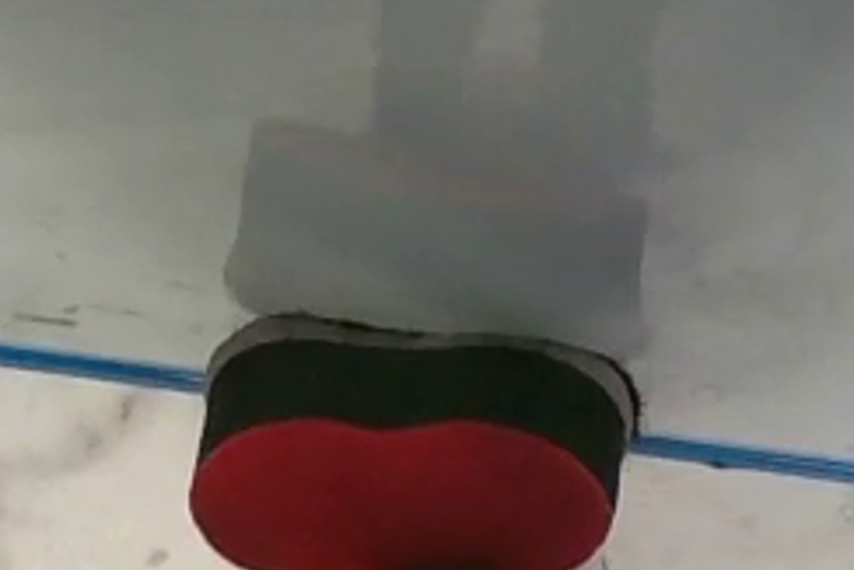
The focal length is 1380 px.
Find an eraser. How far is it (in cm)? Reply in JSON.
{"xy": [411, 491], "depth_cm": 11.7}
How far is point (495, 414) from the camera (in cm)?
11.3
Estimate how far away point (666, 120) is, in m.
0.093
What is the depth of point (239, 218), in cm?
10.5
